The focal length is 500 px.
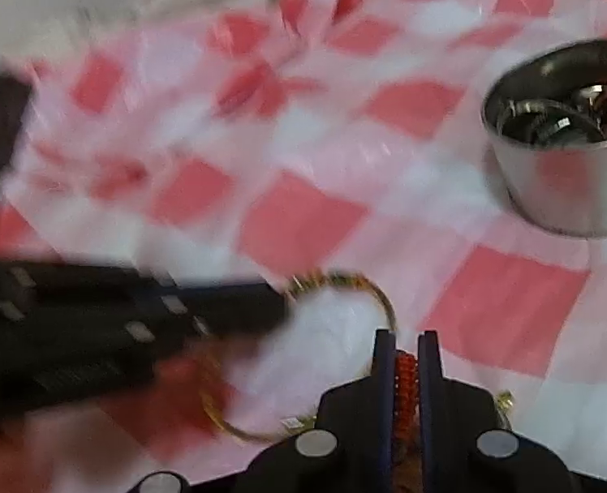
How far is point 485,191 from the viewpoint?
23.5cm

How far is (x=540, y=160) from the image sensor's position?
179 millimetres

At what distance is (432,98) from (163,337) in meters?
0.214

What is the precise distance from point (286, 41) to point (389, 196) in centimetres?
25.8

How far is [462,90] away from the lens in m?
0.284

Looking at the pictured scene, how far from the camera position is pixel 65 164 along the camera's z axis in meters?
0.432

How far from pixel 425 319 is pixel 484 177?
9.4cm

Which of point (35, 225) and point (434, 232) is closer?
point (434, 232)

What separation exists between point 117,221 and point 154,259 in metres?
0.089

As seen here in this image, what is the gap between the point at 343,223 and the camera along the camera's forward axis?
0.240m

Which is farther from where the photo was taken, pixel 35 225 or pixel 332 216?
pixel 35 225

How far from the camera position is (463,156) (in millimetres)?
256

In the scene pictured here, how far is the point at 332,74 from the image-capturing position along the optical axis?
0.375 meters

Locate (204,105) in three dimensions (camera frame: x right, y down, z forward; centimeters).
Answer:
(-8.2, -11.0, 38.4)

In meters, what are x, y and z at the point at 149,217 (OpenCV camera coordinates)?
(-0.104, -0.018, 0.323)

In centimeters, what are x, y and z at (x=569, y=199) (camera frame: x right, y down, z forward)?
(10.8, -1.9, 18.4)

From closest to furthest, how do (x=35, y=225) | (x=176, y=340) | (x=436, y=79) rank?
(x=176, y=340) → (x=436, y=79) → (x=35, y=225)

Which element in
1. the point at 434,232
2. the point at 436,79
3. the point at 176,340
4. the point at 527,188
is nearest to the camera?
the point at 176,340

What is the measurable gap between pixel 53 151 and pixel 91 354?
37.9cm

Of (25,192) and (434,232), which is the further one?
(25,192)

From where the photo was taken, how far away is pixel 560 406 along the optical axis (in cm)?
14.0

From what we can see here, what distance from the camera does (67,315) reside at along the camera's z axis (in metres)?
0.150

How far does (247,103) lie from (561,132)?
0.790ft
